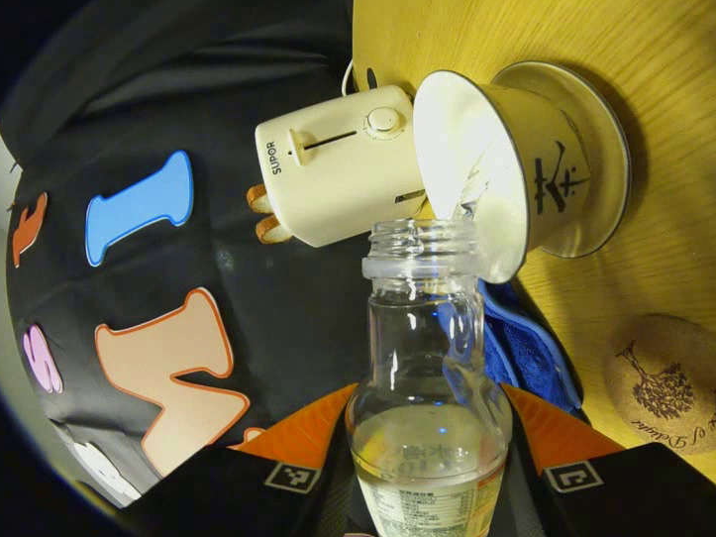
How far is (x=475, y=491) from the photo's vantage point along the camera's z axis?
8.1 cm

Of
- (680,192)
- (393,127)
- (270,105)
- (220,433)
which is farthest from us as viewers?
(270,105)

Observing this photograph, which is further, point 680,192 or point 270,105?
point 270,105

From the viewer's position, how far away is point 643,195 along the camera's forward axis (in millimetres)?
88

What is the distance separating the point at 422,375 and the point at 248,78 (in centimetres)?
80.1

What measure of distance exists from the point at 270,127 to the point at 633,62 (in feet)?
1.172

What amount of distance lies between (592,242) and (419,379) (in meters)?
0.101

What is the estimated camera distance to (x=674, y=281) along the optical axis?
3.27 inches

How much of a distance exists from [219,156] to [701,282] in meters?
0.698

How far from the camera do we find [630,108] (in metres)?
0.074

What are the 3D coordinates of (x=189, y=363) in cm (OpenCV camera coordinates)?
(-31.6, 19.1, 49.7)

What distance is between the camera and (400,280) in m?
0.096

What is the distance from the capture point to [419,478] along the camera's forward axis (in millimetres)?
83

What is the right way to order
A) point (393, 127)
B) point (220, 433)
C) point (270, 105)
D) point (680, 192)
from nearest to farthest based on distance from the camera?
point (680, 192)
point (393, 127)
point (220, 433)
point (270, 105)

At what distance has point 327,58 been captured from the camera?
0.608 metres

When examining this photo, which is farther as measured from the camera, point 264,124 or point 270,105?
point 270,105

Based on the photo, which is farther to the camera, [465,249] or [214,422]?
[214,422]

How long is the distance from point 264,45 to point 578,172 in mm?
875

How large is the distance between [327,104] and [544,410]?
395mm

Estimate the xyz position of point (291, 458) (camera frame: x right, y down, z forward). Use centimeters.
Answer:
(-2.5, 6.8, 8.4)

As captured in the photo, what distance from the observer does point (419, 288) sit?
3.73 inches

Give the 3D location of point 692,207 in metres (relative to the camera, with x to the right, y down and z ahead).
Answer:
(0.120, -0.025, 0.064)

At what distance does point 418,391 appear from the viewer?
0.096 m
